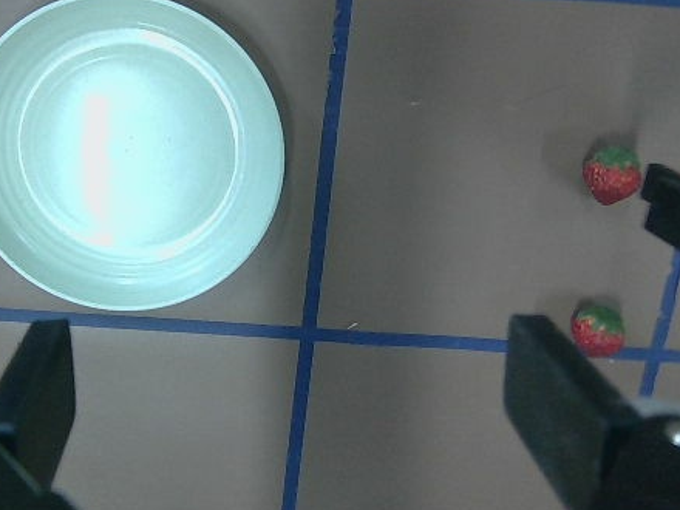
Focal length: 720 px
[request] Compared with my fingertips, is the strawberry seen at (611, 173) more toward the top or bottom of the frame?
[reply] Top
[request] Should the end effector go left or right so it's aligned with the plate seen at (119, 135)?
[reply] Left
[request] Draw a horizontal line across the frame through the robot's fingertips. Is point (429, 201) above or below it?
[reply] Above
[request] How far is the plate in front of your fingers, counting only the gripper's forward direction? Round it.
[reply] About 29 centimetres
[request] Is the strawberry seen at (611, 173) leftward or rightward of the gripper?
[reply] Right
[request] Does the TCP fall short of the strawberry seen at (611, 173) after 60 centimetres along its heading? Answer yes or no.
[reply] No
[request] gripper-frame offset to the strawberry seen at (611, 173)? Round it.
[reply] Right 21 centimetres, down 3 centimetres and forward 28 centimetres
